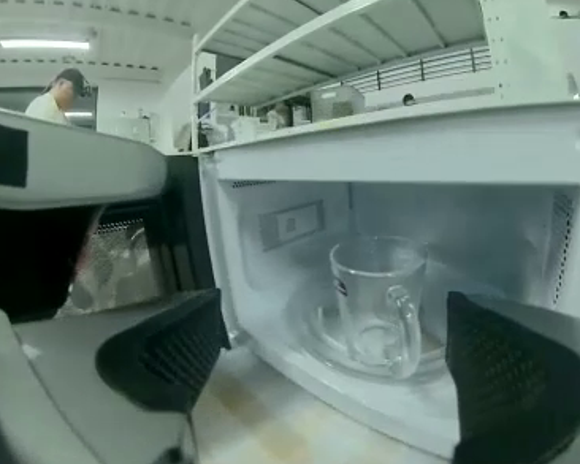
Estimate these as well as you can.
**Question:** Range to pixel <528, 178>?
**Answer:** about 61 millimeters

**Question:** distance camera pixel <276, 244>
**Answer:** about 351 millimeters

**Question:** If I'm looking through this camera, how far away is pixel <119, 173>?
**Answer:** about 86 millimeters

**Question:** Distance from pixel <330, 103> to pixel <528, 178>?
**Answer:** about 1215 millimeters

